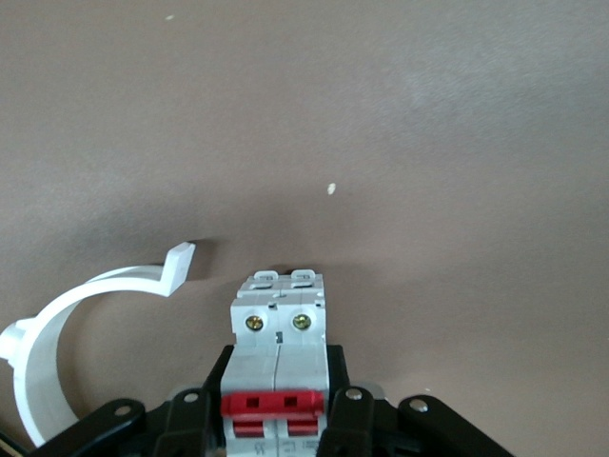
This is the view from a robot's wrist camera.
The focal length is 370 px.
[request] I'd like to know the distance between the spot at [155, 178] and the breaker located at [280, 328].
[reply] 9.4cm.
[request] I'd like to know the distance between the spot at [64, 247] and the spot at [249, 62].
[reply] 12.8cm.
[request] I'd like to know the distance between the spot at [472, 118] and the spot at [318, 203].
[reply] 7.9cm.
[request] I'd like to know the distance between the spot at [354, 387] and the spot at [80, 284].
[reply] 14.8cm.
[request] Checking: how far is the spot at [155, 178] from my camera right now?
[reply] 17.5cm.
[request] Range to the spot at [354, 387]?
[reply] 12.0cm.
